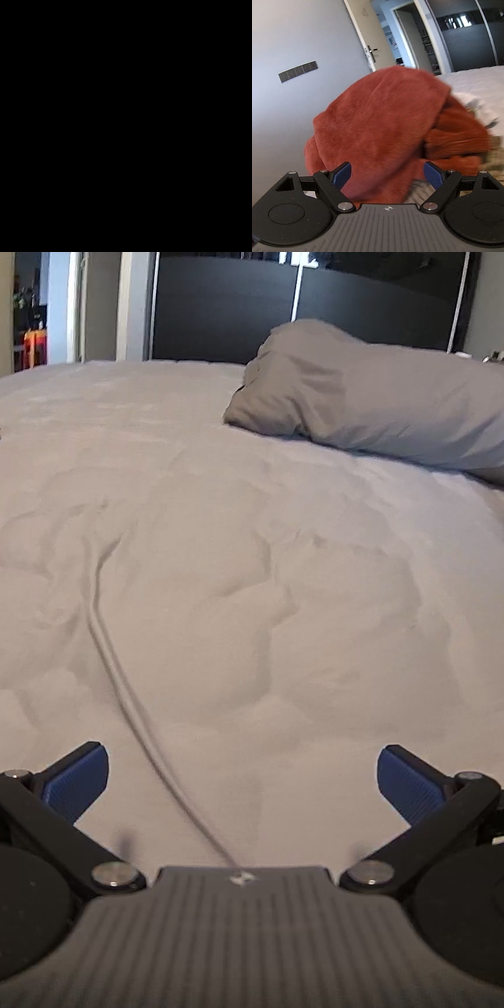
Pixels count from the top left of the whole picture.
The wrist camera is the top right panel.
[request] Depth ordering question: point (x=413, y=42) in front of the striped garment at (x=498, y=165) relative to the camera? (Y/N)
[reply] N
[request] Depth ordering question: point (x=315, y=48) in front of point (x=429, y=14) relative to the camera? (Y/N)
[reply] Y
[request] Depth ordering question: point (x=312, y=19) in front of point (x=381, y=14) relative to the camera? (Y/N)
[reply] Y
[request] Depth ordering question: point (x=398, y=179) in front of point (x=311, y=37) relative to the camera? (Y/N)
[reply] Y
